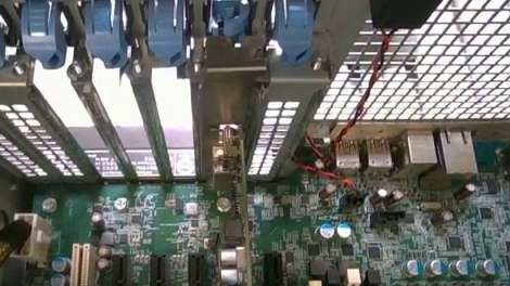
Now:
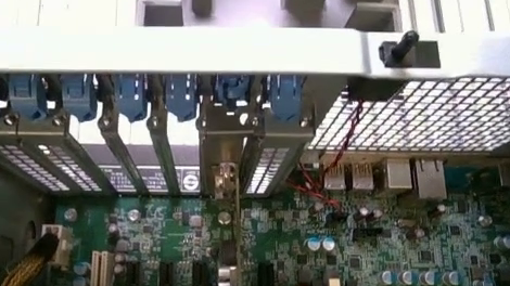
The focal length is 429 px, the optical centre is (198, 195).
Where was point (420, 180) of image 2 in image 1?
[446, 153]
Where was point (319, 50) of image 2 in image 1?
out of view
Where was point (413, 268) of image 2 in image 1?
[442, 256]
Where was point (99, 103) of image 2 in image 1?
[69, 48]
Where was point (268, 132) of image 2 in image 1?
[274, 77]
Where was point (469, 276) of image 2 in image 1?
[506, 265]
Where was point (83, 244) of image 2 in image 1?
[63, 237]
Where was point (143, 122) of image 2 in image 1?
[124, 74]
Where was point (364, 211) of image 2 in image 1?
[382, 192]
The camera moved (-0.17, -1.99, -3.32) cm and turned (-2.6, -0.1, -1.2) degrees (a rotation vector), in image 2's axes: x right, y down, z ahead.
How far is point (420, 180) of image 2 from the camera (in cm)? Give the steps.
In image 1: (446, 153)
Lens distortion: small
Without the rotation = (446, 153) rotated by (2.6, 0.1, 1.2) degrees = (449, 138)
Shift in y = 138 - 180 = -42 px
Pixels from centre = 138 - 195 = -57 px
Depth = (focal length × move down - pixels from centre × move ahead) / shift = (429 × (-1.99) - (-57) × (-3.32)) / (-42) = (-853.71 - 189.24) / (-42) = -1042.95 / (-42) = 24.8 cm
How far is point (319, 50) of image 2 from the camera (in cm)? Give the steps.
In image 1: out of view, so can't triangulate
Depth ≈ 13.7 cm
